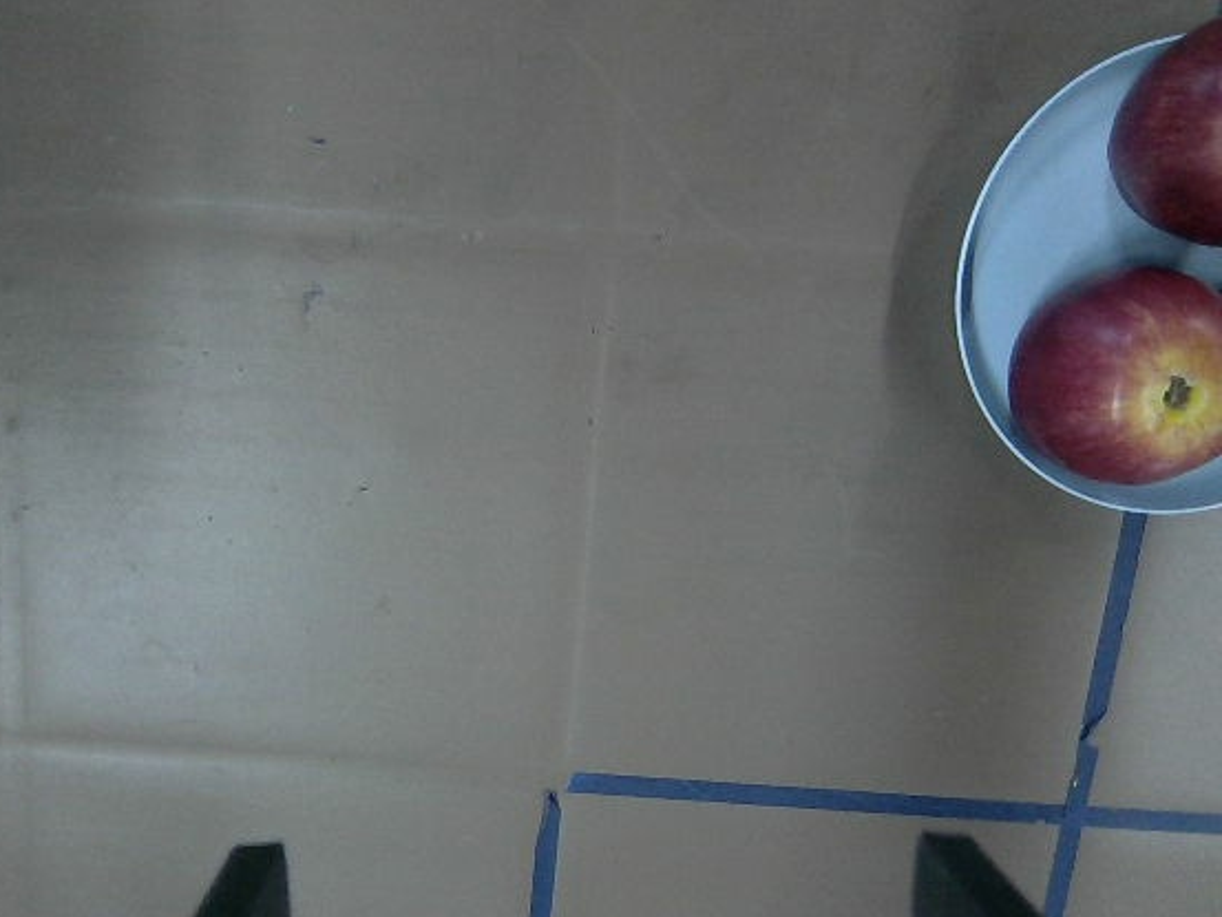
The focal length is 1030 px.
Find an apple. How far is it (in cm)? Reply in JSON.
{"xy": [1117, 361], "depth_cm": 35.4}
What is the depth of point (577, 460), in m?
0.432
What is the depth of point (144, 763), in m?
0.462
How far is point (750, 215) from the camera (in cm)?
41.0
